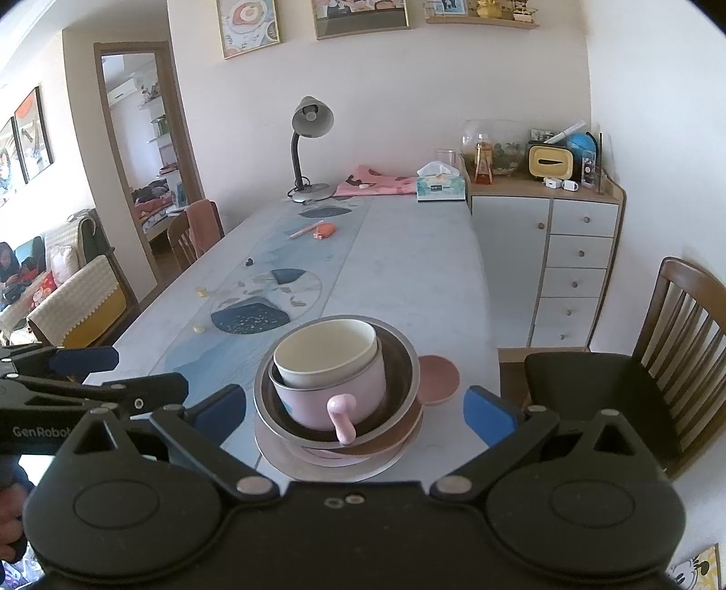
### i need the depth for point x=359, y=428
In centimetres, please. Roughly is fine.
32

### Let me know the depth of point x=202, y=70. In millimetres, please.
1170

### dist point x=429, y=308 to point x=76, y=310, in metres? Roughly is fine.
2.07

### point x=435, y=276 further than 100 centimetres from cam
Nope.

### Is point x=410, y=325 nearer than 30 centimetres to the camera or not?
Nope.

